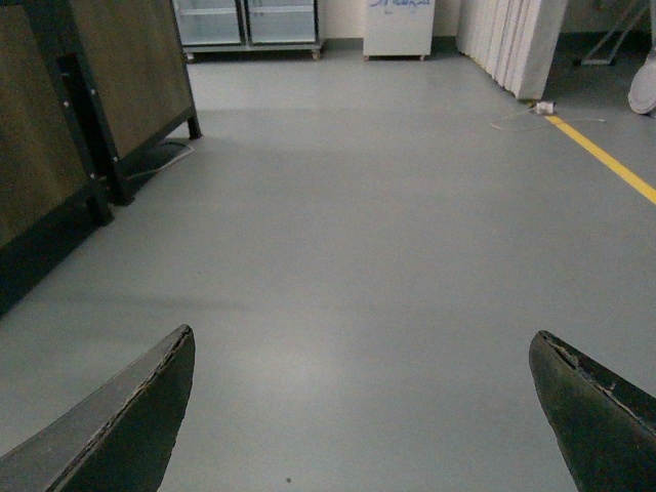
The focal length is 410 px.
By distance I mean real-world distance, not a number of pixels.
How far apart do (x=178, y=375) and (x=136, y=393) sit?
1.4cm

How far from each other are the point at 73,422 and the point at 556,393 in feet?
0.309

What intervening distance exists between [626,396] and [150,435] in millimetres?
89

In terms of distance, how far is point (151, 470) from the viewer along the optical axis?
0.260ft

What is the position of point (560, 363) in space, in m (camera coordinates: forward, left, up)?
(0.087, -0.050, -0.024)

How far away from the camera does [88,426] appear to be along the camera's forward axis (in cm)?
6.5

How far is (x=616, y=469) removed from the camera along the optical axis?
0.241ft

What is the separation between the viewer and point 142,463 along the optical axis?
76mm

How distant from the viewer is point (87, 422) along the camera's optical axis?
66mm

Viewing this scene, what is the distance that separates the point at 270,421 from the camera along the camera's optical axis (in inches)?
26.00

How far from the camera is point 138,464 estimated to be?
0.246 feet

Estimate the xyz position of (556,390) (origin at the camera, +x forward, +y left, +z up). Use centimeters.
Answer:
(8.8, -5.0, -3.0)

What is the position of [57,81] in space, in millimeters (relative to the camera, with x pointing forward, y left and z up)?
(1029, 688, 432)

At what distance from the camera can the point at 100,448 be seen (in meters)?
0.064

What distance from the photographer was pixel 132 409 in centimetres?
7.2

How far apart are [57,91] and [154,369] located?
1235 millimetres
